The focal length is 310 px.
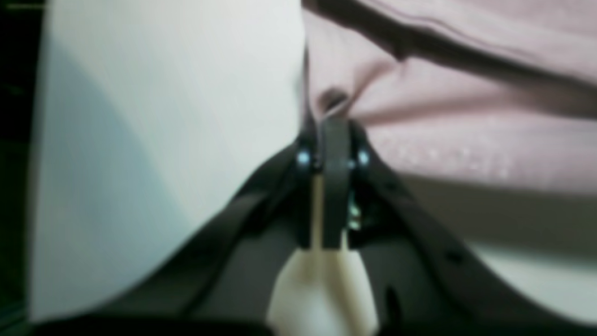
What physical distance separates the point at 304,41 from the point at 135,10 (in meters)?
0.114

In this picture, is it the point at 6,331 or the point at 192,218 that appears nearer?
the point at 192,218

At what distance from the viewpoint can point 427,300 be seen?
61 millimetres

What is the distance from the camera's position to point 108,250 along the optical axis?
217 mm

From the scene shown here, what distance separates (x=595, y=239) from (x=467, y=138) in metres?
0.083

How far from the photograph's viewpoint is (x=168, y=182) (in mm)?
203

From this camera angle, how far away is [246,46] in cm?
18.5

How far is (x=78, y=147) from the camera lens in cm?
21.7

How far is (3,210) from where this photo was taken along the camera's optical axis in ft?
3.998

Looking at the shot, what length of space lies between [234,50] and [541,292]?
0.217m

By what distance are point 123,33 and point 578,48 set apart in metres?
0.258

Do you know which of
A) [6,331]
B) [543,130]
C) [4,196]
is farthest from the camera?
[4,196]

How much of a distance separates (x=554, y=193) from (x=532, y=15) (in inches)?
3.54

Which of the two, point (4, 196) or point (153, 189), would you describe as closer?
point (153, 189)

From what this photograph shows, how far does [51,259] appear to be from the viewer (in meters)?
0.228

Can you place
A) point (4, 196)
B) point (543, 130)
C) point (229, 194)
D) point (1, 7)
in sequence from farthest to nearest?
point (4, 196), point (1, 7), point (229, 194), point (543, 130)

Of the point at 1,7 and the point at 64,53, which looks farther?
the point at 1,7

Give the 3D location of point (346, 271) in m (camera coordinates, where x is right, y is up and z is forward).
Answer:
(0.029, -0.060, 0.179)

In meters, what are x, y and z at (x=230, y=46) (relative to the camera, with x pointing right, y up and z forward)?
(-0.041, 0.074, 0.188)

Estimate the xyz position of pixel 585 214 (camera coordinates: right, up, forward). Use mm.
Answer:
(145, -24, 142)

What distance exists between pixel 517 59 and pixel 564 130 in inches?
1.71

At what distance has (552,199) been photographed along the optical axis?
0.144 meters

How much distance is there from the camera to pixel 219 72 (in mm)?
190
